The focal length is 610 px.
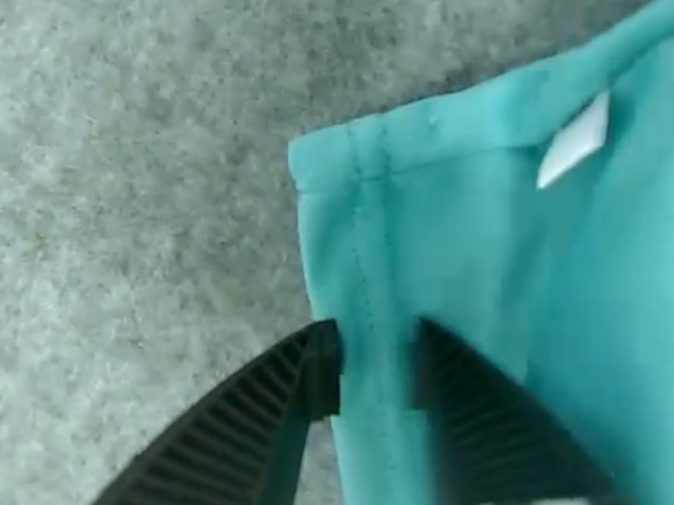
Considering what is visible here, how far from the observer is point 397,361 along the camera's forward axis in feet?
0.418

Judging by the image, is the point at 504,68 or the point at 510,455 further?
the point at 504,68

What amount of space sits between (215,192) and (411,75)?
50 millimetres

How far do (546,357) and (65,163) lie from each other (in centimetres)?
11.3

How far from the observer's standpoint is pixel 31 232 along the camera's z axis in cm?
14.7

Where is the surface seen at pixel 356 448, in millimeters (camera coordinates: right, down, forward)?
(4, 41, 130)

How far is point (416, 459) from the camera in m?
0.128

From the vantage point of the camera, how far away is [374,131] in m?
0.124

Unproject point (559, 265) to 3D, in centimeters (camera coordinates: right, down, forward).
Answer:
(4.4, 0.3, 11.8)

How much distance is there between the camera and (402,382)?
0.418 ft

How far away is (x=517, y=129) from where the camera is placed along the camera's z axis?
0.115m

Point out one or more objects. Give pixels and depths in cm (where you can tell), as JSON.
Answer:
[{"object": "small white label", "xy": [574, 141], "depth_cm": 11.2}, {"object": "teal shirt", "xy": [593, 262]}]

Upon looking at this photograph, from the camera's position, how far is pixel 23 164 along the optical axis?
14.6 cm

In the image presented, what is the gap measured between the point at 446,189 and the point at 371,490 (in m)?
0.065

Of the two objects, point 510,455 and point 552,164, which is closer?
point 510,455

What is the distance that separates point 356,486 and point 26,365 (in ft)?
0.273

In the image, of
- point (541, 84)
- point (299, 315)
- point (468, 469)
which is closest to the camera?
point (468, 469)

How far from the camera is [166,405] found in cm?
14.5
